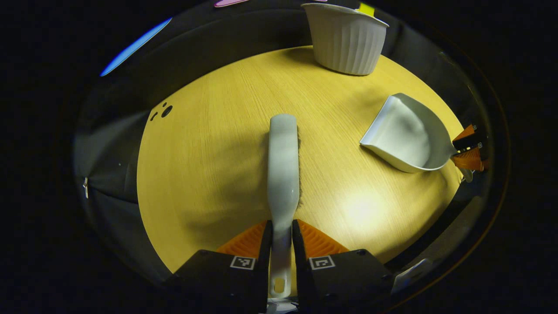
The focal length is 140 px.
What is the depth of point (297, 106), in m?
0.246
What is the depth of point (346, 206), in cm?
17.1
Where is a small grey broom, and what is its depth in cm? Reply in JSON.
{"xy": [283, 153], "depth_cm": 14.4}
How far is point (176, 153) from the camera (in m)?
0.254
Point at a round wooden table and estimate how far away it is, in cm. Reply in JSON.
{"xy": [209, 153], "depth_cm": 23.8}
